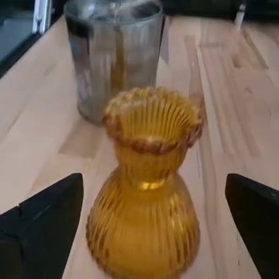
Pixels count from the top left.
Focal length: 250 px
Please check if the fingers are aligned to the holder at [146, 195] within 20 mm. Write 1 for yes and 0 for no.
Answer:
1
